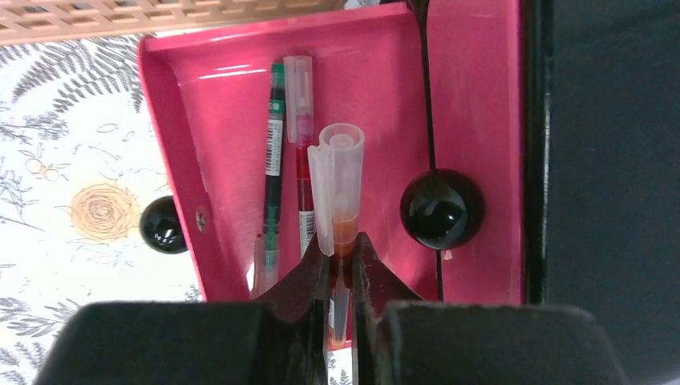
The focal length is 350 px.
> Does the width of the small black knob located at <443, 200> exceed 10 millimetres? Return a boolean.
True
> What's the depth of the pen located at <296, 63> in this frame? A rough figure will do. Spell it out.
One hundred seventy-nine millimetres
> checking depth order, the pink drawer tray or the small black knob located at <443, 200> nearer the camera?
The small black knob
